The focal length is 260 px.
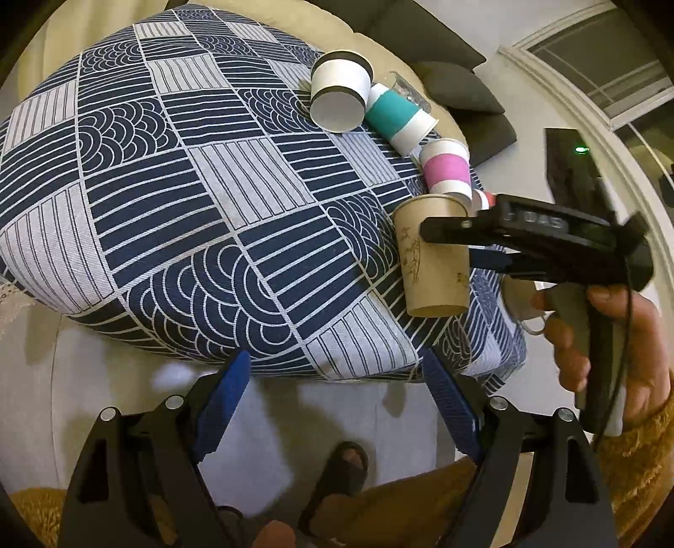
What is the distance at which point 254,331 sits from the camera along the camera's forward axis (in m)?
0.135

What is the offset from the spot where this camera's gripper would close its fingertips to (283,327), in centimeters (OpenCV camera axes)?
(-3.1, -0.9, 1.3)

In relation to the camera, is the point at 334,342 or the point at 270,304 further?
the point at 334,342

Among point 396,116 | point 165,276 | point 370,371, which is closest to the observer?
point 165,276

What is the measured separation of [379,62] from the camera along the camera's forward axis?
65.6 cm

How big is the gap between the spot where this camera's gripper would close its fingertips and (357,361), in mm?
52

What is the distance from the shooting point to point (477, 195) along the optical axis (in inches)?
12.94

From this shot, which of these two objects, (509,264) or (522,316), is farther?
(522,316)

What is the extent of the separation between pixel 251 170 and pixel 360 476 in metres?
0.667

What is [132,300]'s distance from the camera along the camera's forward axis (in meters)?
0.099

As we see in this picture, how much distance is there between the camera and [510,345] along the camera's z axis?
0.338 metres

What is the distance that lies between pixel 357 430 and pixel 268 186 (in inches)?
25.27

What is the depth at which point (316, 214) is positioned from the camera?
185 mm

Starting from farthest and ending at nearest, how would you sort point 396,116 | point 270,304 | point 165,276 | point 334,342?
point 396,116 → point 334,342 → point 270,304 → point 165,276

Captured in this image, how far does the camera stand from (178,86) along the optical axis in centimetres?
14.4

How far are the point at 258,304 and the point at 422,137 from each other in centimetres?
26.7

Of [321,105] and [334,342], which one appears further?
[321,105]

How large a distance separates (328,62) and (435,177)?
0.192m

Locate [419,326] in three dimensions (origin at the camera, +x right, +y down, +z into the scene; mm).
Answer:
(70, 38, 215)

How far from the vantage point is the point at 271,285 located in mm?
145

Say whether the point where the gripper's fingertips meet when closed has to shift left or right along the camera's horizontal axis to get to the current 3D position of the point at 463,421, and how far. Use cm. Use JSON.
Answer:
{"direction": "right", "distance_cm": 4.2}

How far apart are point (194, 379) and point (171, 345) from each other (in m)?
0.402

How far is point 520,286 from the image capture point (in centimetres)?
34.9

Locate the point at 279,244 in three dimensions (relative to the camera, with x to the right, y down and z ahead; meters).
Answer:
(-0.036, -0.023, 0.157)

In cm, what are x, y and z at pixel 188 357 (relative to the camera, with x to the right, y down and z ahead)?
(-9.1, 4.6, 13.5)

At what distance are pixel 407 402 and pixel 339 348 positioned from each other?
2.310 ft

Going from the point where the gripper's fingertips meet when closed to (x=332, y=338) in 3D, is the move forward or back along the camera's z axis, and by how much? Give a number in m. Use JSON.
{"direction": "forward", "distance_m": 0.031}
